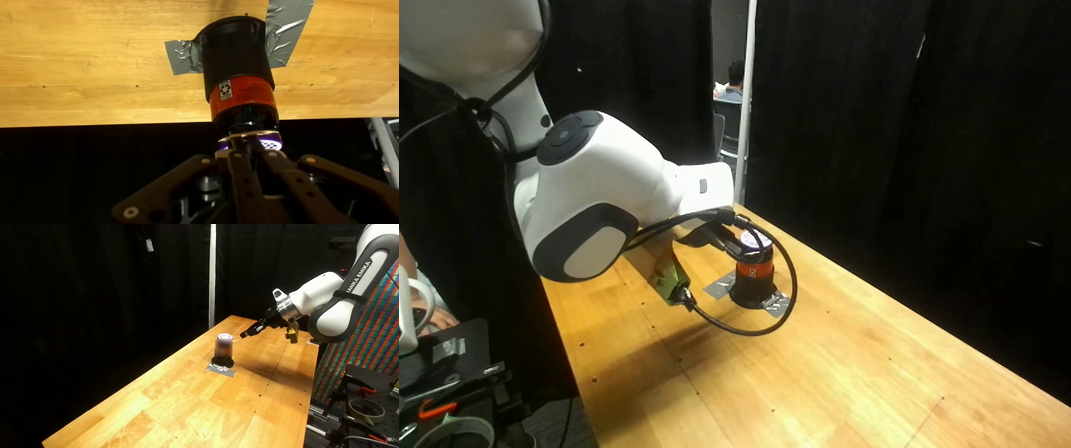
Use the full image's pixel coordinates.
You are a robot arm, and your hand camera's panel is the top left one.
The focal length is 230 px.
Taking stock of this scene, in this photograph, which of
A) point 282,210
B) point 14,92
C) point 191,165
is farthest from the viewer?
point 14,92

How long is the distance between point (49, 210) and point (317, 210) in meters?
0.685

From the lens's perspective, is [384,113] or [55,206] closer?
[384,113]

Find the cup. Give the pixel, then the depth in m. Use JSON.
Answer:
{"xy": [247, 115], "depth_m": 0.218}

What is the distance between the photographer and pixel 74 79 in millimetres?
329

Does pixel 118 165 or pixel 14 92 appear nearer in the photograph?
pixel 14 92

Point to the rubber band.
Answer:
[253,133]

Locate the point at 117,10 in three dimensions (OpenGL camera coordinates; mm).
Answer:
(-83, 103, -229)

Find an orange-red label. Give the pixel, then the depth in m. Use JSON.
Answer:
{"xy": [249, 91], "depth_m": 0.225}

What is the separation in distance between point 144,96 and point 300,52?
0.248m

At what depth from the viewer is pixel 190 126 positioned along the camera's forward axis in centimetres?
69.0

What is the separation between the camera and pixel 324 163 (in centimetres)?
11.9

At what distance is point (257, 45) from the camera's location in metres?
0.253

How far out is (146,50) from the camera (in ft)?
0.935

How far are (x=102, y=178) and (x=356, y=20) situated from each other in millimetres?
623

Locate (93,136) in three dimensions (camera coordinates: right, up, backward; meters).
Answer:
(-0.306, -0.067, -0.653)

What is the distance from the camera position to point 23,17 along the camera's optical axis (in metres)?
0.228

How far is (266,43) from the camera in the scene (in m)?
0.284

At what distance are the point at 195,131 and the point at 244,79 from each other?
0.465 m

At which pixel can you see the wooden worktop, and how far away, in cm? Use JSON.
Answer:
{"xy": [93, 62], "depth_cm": 29.7}

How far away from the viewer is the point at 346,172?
111mm
